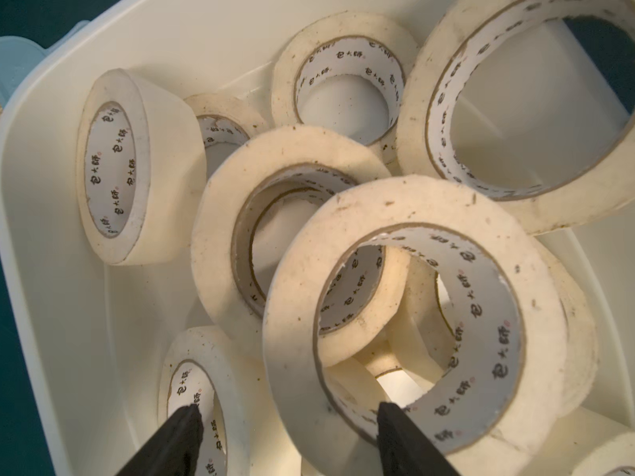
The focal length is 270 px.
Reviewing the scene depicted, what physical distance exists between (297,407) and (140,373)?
0.571 ft

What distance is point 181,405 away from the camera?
18.0 cm

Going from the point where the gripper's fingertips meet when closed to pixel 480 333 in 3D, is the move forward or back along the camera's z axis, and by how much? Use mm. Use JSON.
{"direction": "forward", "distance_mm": 35}

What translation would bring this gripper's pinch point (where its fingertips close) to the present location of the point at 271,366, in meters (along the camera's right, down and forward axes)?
(-0.007, -0.012, -0.002)

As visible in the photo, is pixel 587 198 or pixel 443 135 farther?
pixel 443 135

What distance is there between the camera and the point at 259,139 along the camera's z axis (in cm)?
12.7

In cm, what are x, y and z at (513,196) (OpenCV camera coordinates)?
(9.9, -2.0, 14.9)

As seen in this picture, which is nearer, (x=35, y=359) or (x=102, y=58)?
(x=35, y=359)

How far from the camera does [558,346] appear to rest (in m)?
0.110

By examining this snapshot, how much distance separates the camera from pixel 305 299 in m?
0.098

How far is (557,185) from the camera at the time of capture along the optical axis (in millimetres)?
140

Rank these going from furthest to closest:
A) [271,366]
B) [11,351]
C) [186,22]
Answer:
[11,351], [186,22], [271,366]

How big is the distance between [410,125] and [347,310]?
0.110 metres

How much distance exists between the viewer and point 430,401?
0.408ft

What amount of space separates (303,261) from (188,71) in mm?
187

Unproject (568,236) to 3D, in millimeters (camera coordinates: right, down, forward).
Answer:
(152, 0, 180)

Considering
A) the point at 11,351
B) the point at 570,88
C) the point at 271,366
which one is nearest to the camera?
the point at 271,366

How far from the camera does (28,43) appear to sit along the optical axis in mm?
247

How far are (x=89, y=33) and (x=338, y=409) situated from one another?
235 mm

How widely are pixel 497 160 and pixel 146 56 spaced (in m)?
0.252

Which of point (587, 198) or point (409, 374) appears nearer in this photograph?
point (587, 198)

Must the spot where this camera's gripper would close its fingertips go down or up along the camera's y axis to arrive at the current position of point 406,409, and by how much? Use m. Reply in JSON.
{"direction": "down", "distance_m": 0.020}

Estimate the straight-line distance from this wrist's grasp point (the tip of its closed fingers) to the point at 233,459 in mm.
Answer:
61

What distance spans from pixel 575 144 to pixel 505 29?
2.67 inches

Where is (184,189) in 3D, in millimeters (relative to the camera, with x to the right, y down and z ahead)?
(-79, -27, 152)

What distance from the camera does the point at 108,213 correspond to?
18.4 cm

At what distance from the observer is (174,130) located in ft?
0.482
